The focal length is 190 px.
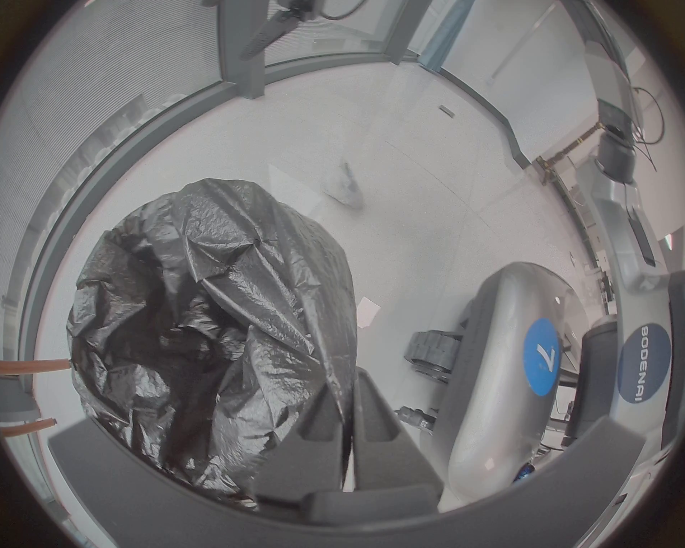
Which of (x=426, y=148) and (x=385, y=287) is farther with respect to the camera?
(x=426, y=148)

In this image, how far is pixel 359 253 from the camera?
401 millimetres

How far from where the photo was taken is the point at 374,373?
0.339m

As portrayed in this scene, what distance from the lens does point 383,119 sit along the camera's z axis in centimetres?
59.6

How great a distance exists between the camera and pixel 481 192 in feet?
2.049

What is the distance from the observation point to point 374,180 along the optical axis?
47.5 cm

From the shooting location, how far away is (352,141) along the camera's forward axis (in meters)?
0.505

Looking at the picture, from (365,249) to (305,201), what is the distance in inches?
6.79

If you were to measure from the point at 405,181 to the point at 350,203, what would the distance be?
0.736ft

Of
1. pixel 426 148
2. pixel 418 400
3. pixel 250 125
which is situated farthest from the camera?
pixel 426 148

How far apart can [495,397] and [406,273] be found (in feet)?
1.005

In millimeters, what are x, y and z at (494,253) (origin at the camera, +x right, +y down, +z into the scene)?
(527, -72, 537)

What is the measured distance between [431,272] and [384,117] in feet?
2.105

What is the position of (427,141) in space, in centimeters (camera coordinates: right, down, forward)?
(34.5, -54.3, 62.5)

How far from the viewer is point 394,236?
43.8 centimetres

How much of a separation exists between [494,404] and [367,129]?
76.2cm

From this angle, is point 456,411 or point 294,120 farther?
point 294,120

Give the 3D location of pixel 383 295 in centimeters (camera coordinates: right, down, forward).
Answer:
(8.6, 4.6, 38.8)

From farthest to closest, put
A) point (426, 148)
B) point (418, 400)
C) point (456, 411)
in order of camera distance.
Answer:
point (426, 148)
point (418, 400)
point (456, 411)

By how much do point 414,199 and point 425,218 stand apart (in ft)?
0.208

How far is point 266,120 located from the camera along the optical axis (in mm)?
458

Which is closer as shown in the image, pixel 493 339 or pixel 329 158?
pixel 493 339

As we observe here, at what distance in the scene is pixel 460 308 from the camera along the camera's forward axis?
43.4cm
